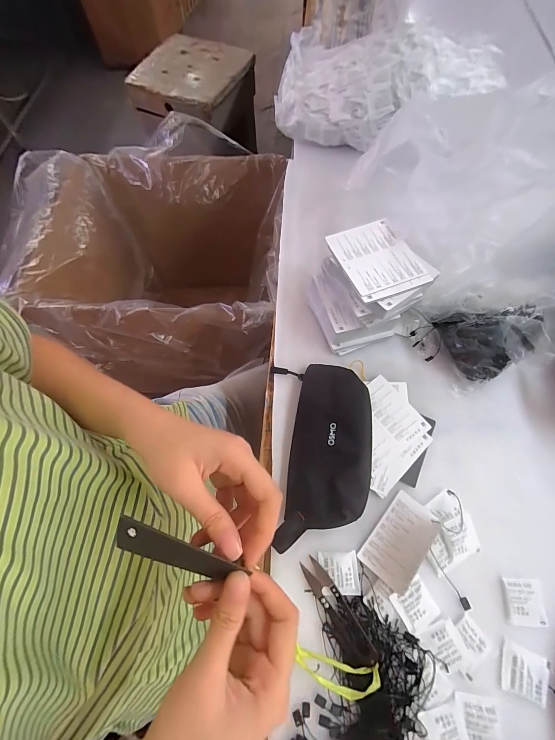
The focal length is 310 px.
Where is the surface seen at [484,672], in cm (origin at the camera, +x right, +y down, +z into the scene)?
(19.7, 28.9, 30.0)

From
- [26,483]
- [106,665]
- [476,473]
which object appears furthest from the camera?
[476,473]

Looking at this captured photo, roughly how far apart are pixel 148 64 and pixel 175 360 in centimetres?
122.5

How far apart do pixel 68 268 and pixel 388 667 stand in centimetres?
115.7

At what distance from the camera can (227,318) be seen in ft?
2.176

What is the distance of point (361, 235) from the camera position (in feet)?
1.291

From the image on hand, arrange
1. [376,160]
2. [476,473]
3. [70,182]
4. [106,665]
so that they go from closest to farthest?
[106,665]
[476,473]
[376,160]
[70,182]

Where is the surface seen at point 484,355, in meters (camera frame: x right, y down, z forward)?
(0.257, -0.018, 0.391)

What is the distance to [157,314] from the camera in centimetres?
67.6

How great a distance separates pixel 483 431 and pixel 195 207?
34.58 inches

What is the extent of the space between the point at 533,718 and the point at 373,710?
14.6cm

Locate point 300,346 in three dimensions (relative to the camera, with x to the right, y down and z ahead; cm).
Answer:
(3.2, -3.4, 44.6)

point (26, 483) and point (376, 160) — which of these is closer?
point (26, 483)

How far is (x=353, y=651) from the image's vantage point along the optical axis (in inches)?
11.91

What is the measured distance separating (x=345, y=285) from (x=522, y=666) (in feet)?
1.402

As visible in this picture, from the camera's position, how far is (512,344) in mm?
375

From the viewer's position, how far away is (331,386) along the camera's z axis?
0.384 metres

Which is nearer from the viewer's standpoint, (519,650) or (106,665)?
(106,665)

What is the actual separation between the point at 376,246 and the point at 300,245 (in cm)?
16.2

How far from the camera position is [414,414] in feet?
1.303

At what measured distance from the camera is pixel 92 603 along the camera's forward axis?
237mm

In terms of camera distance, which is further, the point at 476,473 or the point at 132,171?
the point at 132,171

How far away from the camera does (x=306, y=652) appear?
304 mm
